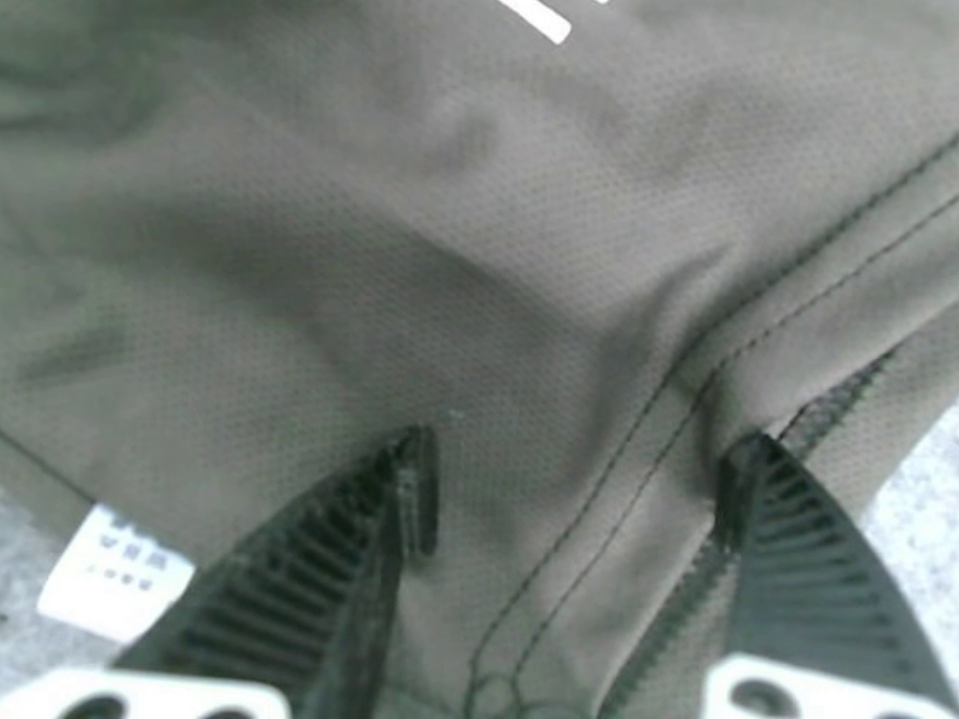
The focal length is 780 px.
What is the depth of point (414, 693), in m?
0.138
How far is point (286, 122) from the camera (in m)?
0.136
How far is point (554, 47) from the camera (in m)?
0.136
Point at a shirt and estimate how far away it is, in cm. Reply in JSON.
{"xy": [399, 200], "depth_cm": 13.2}
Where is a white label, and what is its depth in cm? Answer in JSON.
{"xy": [113, 560], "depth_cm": 13.6}
